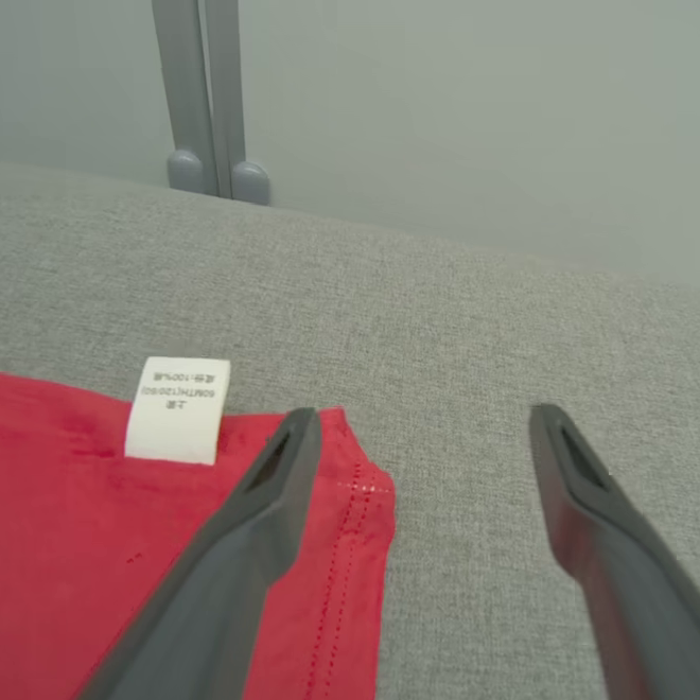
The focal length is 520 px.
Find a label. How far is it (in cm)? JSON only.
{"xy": [180, 390], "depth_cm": 15.6}
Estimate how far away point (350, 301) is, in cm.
24.0
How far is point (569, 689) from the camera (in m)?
0.146
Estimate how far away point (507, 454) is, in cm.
19.7
